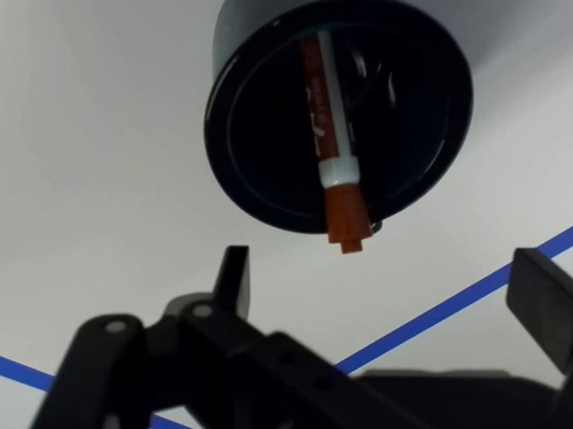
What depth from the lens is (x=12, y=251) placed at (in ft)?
1.052

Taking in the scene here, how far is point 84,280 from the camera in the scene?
0.346m

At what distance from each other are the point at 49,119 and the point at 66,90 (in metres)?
0.021

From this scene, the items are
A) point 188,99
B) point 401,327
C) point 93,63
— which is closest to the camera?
point 93,63

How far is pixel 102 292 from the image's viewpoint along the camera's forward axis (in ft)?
1.169

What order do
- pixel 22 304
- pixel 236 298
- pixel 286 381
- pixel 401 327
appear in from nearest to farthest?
pixel 286 381 → pixel 236 298 → pixel 22 304 → pixel 401 327

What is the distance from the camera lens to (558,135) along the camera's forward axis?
317mm

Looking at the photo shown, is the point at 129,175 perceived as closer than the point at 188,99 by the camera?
No

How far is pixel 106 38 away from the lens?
0.240 meters

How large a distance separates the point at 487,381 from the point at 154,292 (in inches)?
11.92

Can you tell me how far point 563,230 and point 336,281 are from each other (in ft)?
0.587

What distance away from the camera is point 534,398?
9.0 centimetres

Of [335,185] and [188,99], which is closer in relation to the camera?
[335,185]

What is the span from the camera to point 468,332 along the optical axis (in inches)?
17.68

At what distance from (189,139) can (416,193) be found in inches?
5.43

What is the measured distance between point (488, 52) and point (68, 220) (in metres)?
0.274

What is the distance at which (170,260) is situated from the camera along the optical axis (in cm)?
34.5

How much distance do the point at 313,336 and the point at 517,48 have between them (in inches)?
10.72

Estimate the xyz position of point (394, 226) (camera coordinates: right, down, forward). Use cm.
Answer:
(7.8, 0.8, 35.1)

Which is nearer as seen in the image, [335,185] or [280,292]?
[335,185]

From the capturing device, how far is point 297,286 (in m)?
0.380

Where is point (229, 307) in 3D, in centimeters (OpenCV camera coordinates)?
(-1.5, 2.4, 12.2)

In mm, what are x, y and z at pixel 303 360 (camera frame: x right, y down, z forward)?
(3, 27, 91)
